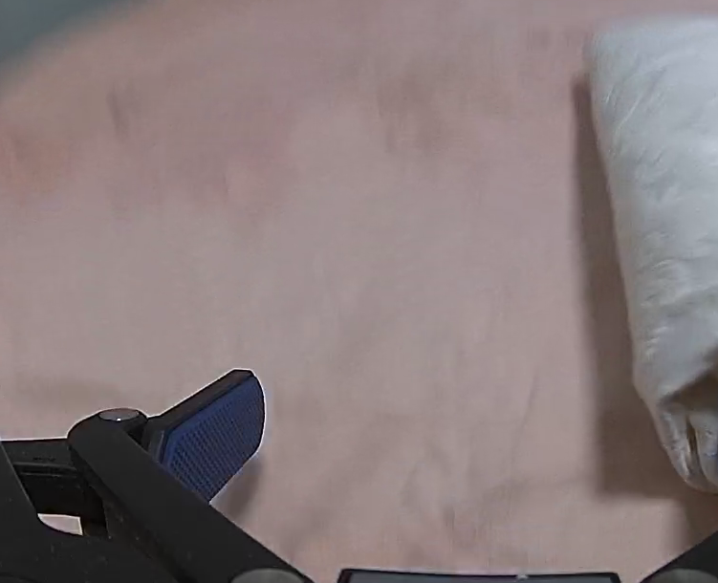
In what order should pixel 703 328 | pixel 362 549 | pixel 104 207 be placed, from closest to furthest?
pixel 703 328
pixel 362 549
pixel 104 207

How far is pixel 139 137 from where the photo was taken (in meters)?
0.355

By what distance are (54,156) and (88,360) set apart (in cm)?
18.7

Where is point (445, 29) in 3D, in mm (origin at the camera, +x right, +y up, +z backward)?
(50, 160, -413)

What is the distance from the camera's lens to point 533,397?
17.2 cm

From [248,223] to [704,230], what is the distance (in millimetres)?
174

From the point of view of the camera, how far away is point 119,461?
3.54 inches

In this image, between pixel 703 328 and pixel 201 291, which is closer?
pixel 703 328

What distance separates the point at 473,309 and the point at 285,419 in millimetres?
63

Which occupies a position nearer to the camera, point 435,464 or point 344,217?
point 435,464

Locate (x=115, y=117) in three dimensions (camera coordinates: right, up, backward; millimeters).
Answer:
(-142, 95, -385)

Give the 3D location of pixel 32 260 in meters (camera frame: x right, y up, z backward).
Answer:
(-0.135, 0.009, -0.271)

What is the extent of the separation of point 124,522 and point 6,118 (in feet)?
1.350

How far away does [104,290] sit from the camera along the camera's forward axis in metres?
0.247

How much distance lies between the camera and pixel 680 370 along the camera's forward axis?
0.123 meters

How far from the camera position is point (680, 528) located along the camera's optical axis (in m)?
0.128

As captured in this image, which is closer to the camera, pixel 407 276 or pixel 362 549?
pixel 362 549

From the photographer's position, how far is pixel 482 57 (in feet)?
1.196

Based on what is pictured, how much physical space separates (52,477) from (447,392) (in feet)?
0.360

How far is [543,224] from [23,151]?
0.963 feet

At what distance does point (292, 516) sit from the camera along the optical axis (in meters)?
0.158

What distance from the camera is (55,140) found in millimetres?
371

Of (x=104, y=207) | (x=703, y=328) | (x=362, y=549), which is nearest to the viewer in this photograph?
(x=703, y=328)
